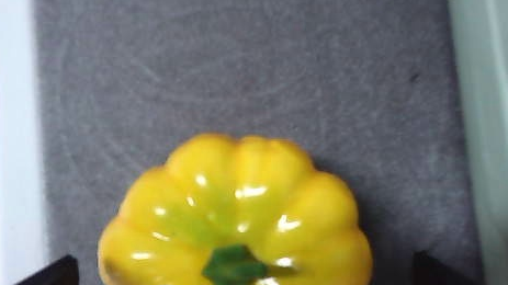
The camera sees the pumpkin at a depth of 12.8 centimeters.
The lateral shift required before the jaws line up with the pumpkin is 0.3 centimeters left.
